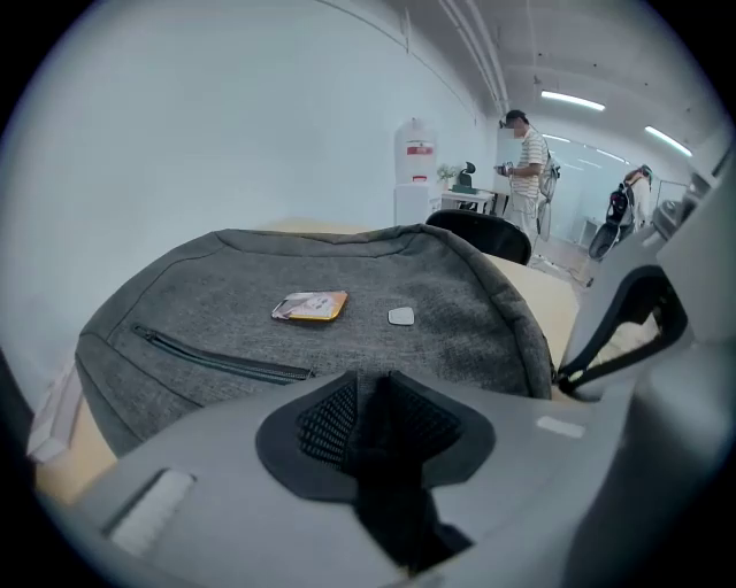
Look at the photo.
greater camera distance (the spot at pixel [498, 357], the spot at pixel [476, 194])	the spot at pixel [476, 194]
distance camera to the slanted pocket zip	10.3 cm
